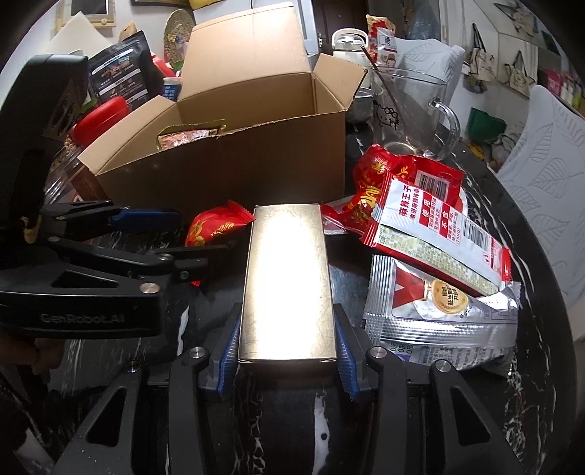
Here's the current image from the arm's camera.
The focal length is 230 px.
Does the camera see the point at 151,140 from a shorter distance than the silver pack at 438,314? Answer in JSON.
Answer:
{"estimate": false}
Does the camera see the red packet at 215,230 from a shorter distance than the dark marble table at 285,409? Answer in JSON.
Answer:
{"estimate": false}
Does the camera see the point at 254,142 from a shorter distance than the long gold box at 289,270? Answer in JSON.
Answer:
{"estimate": false}
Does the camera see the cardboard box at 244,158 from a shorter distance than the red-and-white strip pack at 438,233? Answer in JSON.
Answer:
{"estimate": false}
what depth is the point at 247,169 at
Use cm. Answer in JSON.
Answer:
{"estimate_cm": 15.9}
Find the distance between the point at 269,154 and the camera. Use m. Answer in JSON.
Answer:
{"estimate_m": 0.150}
